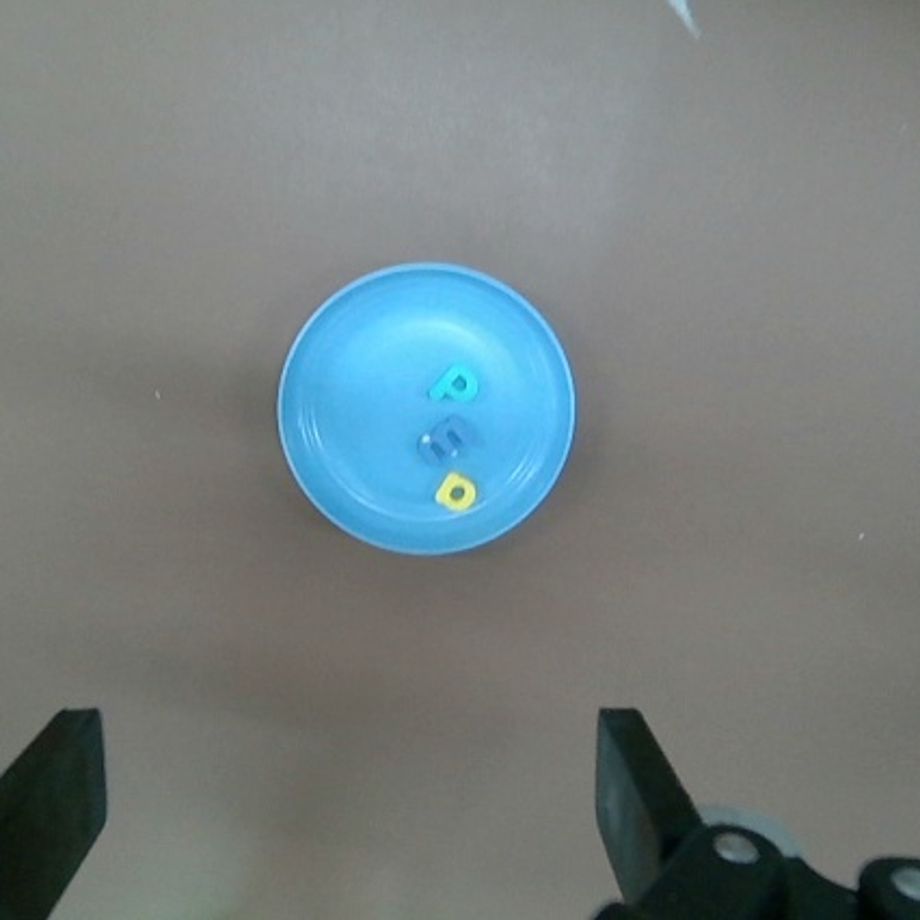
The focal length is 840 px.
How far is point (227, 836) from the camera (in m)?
0.652
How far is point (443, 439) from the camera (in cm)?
58.0
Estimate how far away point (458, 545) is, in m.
0.577
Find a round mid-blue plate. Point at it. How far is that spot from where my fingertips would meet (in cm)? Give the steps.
Where the fingertips would meet: pixel (353, 727), depth ≈ 16.4 cm
Round mid-blue plate: pixel (426, 385), depth ≈ 57.5 cm
Forward = object depth − fingertip depth = 57.5 − 16.4 = 41.1 cm
Right of the fingertips ≈ 2.4 cm
Down from the fingertips ≈ -8.0 cm
Straight-line distance = √(forward² + right² + down²) = √(41.1² + 2.4² + (-8.0)²) = 41.9 cm
